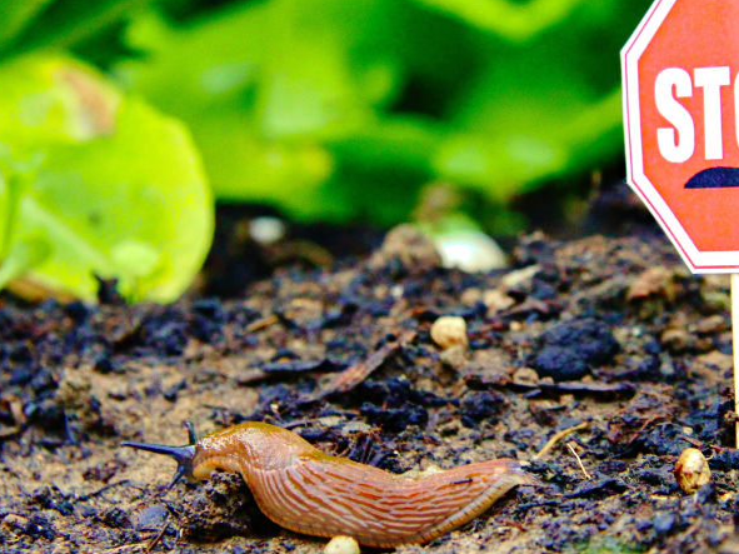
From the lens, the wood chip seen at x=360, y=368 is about 24.1 cm away.
